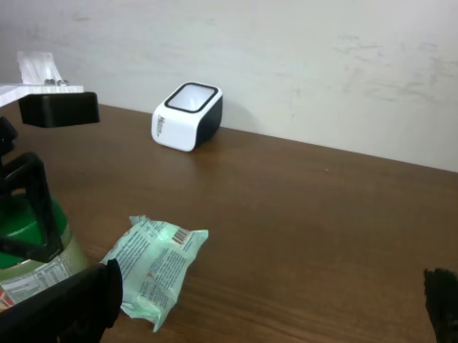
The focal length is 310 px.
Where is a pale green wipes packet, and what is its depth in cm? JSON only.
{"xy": [154, 251], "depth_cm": 27.9}
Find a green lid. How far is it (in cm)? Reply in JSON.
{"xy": [8, 220], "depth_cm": 20.5}
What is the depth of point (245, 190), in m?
0.454
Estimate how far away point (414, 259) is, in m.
0.362
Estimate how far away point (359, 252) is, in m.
0.365
